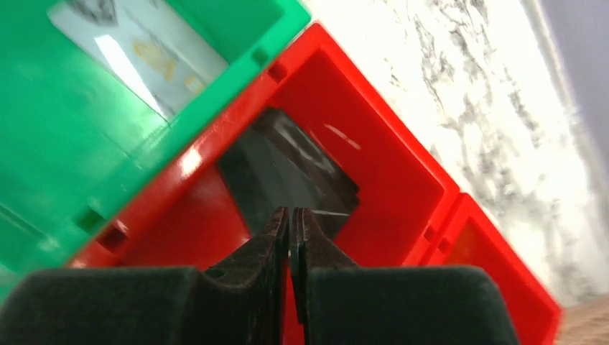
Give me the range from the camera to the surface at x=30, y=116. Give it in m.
0.157 metres.
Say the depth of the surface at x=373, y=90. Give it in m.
0.152 metres.
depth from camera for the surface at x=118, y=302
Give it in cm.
3.1 centimetres.
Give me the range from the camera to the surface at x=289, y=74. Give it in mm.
133 millimetres.
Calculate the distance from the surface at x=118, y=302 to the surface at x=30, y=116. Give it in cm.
18.0 centimetres.
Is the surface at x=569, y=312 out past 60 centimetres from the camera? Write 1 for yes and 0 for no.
0
